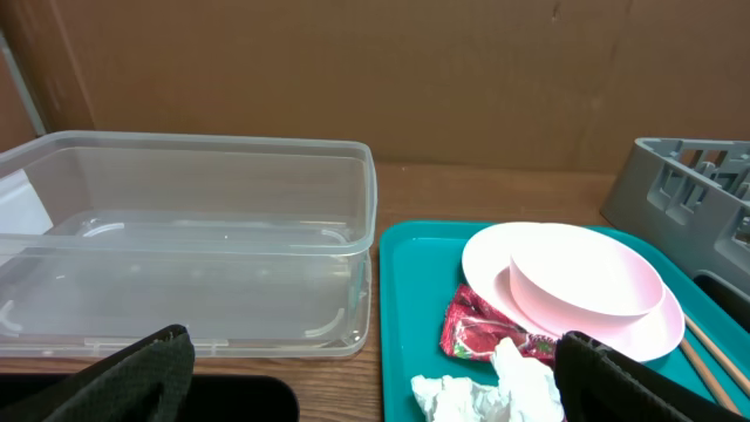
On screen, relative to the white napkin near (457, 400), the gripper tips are higher.
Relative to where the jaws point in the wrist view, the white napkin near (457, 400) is 5.2 inches down.
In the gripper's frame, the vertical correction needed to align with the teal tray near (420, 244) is 5.6 inches down.
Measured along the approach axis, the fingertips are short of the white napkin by 3.4 inches.
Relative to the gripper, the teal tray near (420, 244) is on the right.
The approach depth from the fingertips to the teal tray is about 11.3 inches.
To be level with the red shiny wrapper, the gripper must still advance 6.0 inches.
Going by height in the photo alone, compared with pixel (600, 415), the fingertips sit higher.
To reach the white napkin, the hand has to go right.
